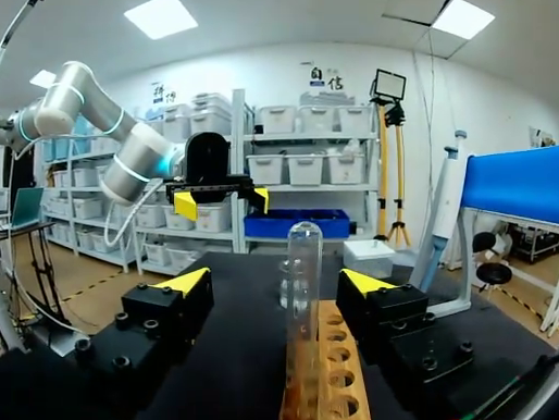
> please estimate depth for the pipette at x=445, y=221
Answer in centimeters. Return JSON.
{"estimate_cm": 23.3}
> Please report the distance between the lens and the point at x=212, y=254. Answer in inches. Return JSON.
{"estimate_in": 28.8}
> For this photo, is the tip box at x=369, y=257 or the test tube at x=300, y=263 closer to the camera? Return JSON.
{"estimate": "test tube"}
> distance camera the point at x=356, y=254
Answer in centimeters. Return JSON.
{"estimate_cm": 51.3}
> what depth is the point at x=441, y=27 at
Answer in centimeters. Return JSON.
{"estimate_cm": 135.9}
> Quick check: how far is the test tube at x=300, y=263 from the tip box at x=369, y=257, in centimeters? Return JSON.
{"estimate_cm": 42.6}
